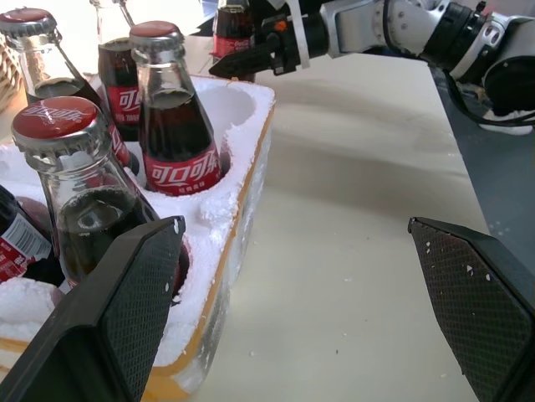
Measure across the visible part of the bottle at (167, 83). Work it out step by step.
Actual size ≈ 10.0 cm
Endpoints: (156, 21), (187, 193)
Size in pixels = √((187 - 156)² + (193 - 21)²) = 175 px
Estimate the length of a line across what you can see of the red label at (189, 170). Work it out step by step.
Actual size ≈ 4.8 cm
Endpoints: (147, 178), (220, 165)
Size in pixels = √((220 - 147)² + (178 - 165)²) = 74 px
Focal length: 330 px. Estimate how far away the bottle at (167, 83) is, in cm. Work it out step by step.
Distance from the camera = focal length · actual size / size in pixels = 330 · 10.0 / 175 = 18.9 cm
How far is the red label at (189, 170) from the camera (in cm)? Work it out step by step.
Distance from the camera = focal length · actual size / size in pixels = 330 · 4.8 / 74 = 21.4 cm
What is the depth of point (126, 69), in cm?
25.8
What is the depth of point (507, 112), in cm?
32.9
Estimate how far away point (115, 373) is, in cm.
6.1
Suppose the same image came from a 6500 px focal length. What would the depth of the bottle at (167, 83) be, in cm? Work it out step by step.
Distance from the camera = focal length · actual size / size in pixels = 6500 · 10.0 / 175 = 371.4 cm
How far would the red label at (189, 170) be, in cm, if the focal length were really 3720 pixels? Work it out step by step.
Distance from the camera = focal length · actual size / size in pixels = 3720 · 4.8 / 74 = 241.3 cm
